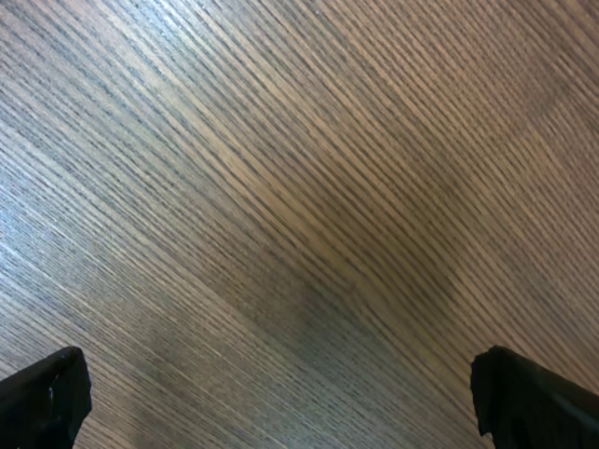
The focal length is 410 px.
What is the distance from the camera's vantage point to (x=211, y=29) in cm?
12.0

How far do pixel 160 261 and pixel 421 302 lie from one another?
91 millimetres

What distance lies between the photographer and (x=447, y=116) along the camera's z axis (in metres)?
0.131

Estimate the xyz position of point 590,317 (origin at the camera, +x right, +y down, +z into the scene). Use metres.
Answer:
(0.107, 0.034, 0.150)

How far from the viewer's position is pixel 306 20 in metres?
0.122

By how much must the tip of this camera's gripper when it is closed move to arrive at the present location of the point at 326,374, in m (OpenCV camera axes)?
(0.013, 0.020, 0.051)

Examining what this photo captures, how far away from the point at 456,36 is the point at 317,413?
13.7cm

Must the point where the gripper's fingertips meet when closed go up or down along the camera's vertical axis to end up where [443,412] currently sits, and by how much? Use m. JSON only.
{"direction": "down", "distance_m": 0.037}

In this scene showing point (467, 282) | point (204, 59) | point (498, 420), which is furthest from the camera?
point (467, 282)

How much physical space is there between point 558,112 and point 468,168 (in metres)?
0.034

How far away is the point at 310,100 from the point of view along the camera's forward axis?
0.127m

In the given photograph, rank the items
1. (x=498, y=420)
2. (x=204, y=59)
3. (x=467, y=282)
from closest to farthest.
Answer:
1. (x=498, y=420)
2. (x=204, y=59)
3. (x=467, y=282)

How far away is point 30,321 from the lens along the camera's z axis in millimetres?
134

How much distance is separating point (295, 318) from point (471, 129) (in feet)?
0.282

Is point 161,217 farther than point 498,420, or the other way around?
point 161,217

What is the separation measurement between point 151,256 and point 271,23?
0.083m

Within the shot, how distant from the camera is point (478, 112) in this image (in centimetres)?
13.1

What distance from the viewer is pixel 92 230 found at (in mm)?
130

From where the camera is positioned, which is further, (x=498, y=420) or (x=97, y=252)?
(x=97, y=252)

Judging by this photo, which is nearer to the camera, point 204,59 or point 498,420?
point 498,420

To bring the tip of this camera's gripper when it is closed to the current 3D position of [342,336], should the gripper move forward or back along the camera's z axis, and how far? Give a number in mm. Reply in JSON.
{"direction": "forward", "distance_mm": 49}

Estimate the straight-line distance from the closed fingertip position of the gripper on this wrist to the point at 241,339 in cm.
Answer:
5.0

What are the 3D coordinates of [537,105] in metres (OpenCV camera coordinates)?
(0.077, -0.039, 0.132)

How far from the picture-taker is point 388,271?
14.0cm

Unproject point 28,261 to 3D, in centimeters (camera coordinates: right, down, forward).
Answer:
(-8.9, 1.2, 13.0)

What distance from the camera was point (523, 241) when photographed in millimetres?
142

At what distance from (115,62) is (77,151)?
0.097 feet
